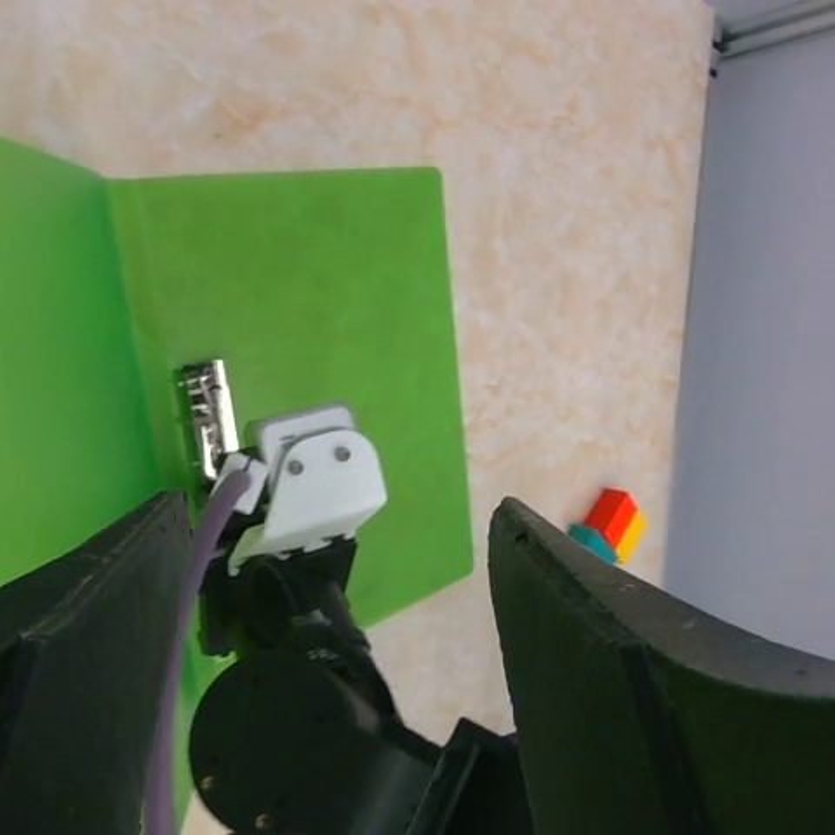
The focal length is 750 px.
[request] Operator question: is the metal clip on the right of the gripper?
[reply] No
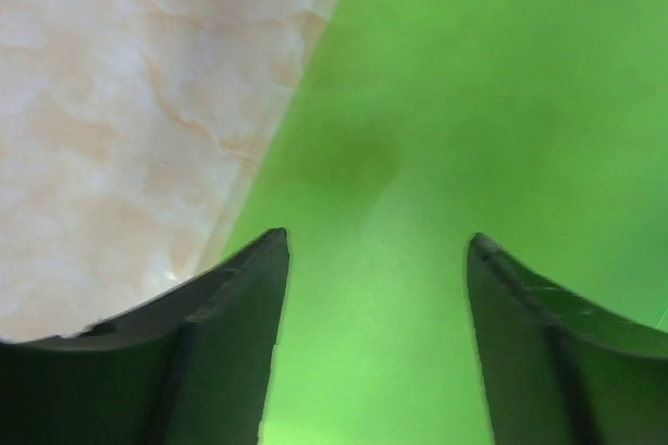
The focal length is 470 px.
[request] Operator question: is the green cover at pixel (559, 99) on the right of the gripper?
[reply] Yes
